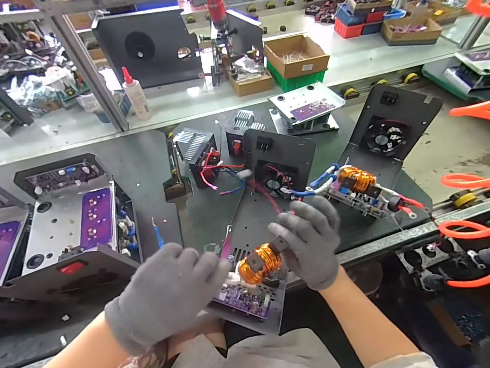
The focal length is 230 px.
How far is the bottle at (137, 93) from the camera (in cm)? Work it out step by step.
Endpoints: (122, 66), (148, 119)
Physical size ≈ 20.5 cm
Size in the image = √((148 - 122)² + (119 - 66)²) = 59 px
Depth = focal length × physical size / size in the image = 230 × 20.5 / 59 = 79.9 cm
